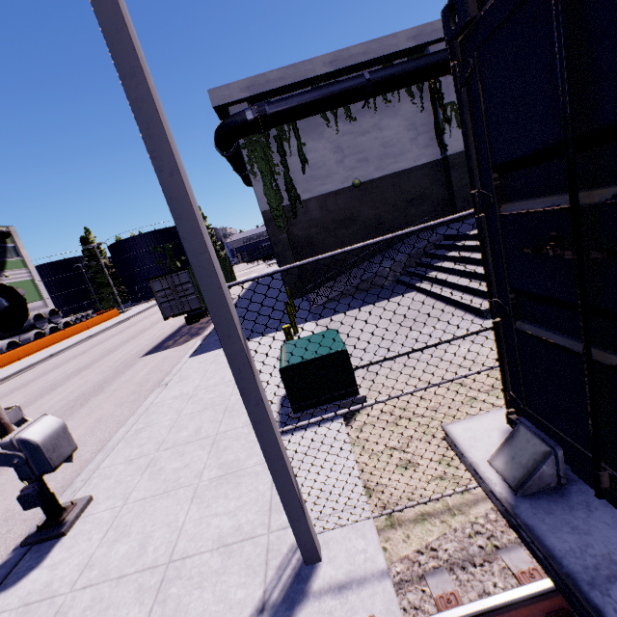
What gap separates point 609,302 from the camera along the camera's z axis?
4.21 ft

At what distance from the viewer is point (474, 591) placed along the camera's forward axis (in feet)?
8.70

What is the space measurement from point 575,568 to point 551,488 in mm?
435

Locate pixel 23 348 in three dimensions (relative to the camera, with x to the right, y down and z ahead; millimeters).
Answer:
(-25005, 3512, 27078)

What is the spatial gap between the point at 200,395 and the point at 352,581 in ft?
20.4

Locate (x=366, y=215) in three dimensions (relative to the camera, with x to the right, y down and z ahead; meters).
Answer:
(3.17, -5.06, 16.78)

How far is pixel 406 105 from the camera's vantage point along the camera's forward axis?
1572cm

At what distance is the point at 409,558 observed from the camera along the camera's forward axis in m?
3.12

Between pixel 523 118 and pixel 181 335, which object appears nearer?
pixel 523 118

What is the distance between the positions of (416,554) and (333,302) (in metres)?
11.3

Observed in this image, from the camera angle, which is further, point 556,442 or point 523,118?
point 556,442

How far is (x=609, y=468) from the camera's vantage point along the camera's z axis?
154cm

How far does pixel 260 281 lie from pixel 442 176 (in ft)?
63.1

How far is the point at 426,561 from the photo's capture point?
303 centimetres

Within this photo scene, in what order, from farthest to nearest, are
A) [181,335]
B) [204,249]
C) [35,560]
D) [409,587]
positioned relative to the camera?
[181,335] → [35,560] → [409,587] → [204,249]

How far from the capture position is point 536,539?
1.53 metres

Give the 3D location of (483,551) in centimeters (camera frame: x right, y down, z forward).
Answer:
(167, 232, 294)

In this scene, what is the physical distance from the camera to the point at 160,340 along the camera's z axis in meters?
18.3

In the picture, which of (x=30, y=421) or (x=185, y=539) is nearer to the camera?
(x=185, y=539)

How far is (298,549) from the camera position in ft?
11.1

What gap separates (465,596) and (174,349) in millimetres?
14917

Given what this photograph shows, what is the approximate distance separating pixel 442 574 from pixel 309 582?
127cm

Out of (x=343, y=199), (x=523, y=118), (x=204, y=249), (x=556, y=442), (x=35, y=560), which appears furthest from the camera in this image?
(x=343, y=199)
